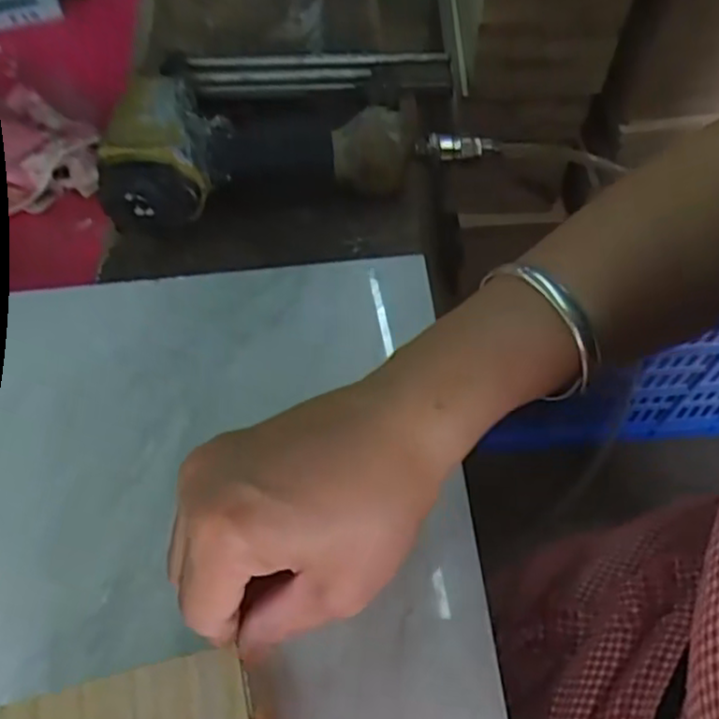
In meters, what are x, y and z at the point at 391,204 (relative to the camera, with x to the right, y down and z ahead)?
(0.022, -0.104, 0.466)

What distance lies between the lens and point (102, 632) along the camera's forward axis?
33.0 centimetres

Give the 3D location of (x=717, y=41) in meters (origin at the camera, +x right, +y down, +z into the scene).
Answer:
(0.256, -0.227, 0.496)

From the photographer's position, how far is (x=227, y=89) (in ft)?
1.638

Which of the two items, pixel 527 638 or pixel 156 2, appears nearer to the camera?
pixel 527 638

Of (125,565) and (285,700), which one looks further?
(125,565)

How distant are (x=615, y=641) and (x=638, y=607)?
2.0cm

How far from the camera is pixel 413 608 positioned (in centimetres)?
33.8

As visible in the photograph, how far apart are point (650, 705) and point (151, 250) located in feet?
1.280

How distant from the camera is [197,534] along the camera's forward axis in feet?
0.738

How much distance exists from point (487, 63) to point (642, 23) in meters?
0.108

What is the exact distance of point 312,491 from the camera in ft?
0.765

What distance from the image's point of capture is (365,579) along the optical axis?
24.4cm

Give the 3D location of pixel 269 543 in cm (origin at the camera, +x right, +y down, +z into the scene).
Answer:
(-3.0, 6.1, 22.9)

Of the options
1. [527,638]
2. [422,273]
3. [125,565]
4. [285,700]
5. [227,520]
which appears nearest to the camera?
[227,520]

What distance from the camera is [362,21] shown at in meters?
0.568

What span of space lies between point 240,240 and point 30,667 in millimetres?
277

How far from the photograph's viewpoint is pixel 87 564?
13.87 inches

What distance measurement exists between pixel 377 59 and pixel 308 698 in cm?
42.1

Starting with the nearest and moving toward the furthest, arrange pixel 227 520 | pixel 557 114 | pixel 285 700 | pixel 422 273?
pixel 227 520 → pixel 285 700 → pixel 422 273 → pixel 557 114

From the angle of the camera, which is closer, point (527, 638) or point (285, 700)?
point (285, 700)

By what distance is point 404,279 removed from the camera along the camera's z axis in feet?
1.410

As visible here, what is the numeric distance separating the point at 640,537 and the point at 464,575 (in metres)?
0.136
